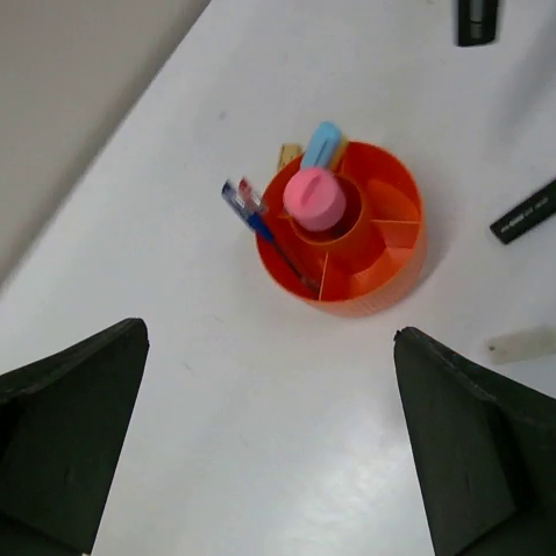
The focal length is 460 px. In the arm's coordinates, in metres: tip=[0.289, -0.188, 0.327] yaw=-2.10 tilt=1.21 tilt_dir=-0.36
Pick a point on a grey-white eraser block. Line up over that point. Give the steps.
Grey-white eraser block: at (537, 341)
Going straight down, the gripper lands at: (420, 389)
Error right in the image ~ 0.102 m
Error up in the image ~ 0.038 m
Image right, in the arm's axes = (cos(yaw), sin(yaw)) = (cos(-2.10), sin(-2.10)) = (-0.505, -0.863)
Image up, in the arm's axes = (-sin(yaw), cos(yaw)) = (0.863, -0.505)
Move = error right * image right + error up * image up = 0.102 * (-0.505, -0.863) + 0.038 * (0.863, -0.505) = (-0.019, -0.107) m
Goal = tip + move = (0.289, -0.188) + (-0.019, -0.107) = (0.270, -0.295) m
Length of the move = sqrt((-0.019)**2 + (-0.107)**2) = 0.109 m
Lined up already (within 0.02 m)? 0.109 >= 0.02, so no
